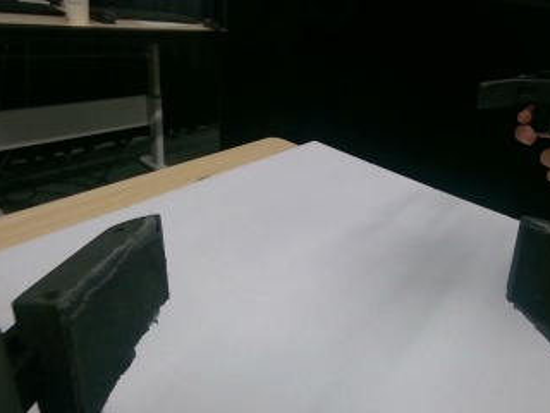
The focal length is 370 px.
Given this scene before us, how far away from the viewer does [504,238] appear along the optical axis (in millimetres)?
494

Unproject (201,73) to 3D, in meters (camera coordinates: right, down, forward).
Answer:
(-0.461, -0.852, 2.424)

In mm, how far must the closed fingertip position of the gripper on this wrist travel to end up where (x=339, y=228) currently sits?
373

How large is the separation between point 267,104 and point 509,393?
1.349 metres

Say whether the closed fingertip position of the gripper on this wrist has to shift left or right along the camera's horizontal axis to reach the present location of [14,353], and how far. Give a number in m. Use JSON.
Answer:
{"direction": "left", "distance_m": 0.058}

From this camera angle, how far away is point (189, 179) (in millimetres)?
585

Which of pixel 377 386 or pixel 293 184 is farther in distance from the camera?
pixel 293 184

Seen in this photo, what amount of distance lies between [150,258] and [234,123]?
1.671 m

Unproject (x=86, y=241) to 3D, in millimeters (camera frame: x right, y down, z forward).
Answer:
(-197, 37, 409)

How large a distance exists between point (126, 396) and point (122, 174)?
1.842 metres

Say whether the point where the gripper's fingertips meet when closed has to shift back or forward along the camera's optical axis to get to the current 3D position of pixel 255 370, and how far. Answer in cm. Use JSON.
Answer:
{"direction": "forward", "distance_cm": 18.3}

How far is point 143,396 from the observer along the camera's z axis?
0.889 feet

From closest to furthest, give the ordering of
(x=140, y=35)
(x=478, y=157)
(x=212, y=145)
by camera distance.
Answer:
(x=478, y=157)
(x=140, y=35)
(x=212, y=145)

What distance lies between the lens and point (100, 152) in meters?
2.139

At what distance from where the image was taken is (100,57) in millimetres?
1912

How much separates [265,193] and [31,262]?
28.3 cm

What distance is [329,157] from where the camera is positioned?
672 millimetres

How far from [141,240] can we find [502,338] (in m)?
0.377

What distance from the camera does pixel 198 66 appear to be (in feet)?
7.822

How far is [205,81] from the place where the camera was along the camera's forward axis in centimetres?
247.3

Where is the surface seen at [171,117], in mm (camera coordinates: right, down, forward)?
(-649, -559, 2409)

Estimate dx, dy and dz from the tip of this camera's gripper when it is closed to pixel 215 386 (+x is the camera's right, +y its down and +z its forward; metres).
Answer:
(-0.062, 0.127, 0.170)

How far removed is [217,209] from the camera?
0.489m

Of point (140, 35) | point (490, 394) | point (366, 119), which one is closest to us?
point (490, 394)

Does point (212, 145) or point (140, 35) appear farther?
point (212, 145)

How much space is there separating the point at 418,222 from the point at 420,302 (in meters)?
0.161

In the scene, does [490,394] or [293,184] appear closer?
[490,394]
